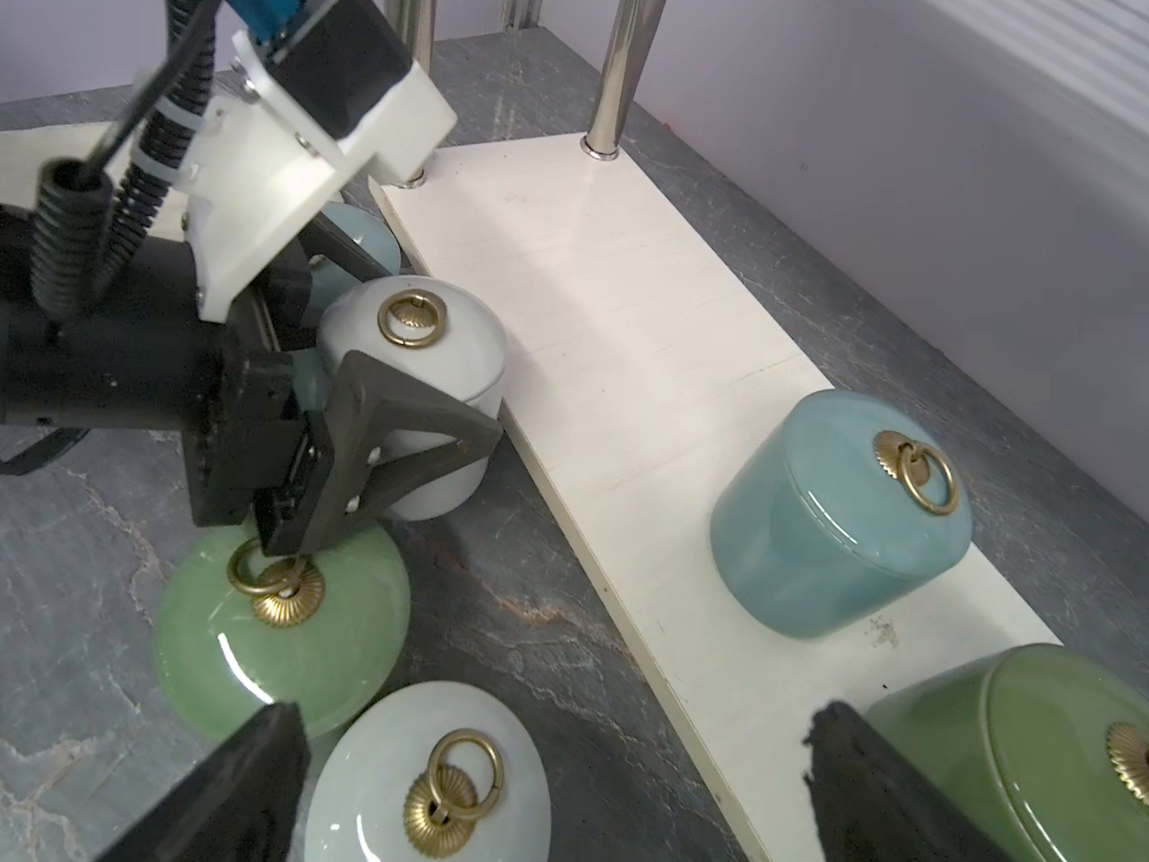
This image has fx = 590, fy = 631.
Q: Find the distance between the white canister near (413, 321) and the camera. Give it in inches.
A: roughly 9 in
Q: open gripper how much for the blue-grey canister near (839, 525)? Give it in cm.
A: roughly 10 cm
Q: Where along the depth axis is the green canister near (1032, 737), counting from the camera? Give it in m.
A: roughly 0.18 m
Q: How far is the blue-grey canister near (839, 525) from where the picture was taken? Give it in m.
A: roughly 0.21 m
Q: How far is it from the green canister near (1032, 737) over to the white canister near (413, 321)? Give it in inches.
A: roughly 9 in
